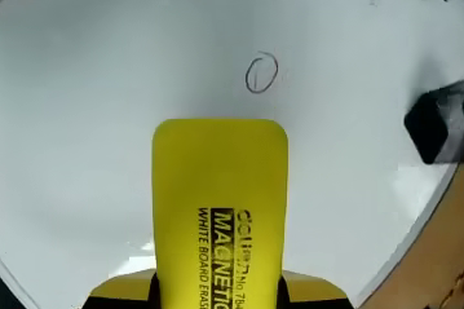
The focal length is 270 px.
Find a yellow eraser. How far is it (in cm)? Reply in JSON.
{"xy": [219, 170], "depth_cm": 9.8}
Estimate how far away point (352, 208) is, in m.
0.261
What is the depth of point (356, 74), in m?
0.268
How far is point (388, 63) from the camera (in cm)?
27.5
